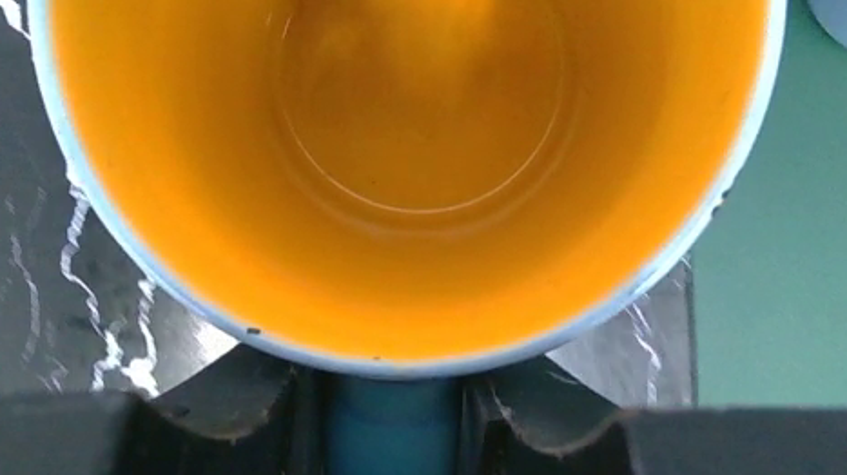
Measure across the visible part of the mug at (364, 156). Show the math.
True size ≈ 7.8 cm
Endpoints: (68, 156), (746, 156)
Size in the image = 746 - 68 = 678 px
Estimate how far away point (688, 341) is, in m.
0.234
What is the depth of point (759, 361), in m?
0.234
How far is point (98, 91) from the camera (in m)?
0.088
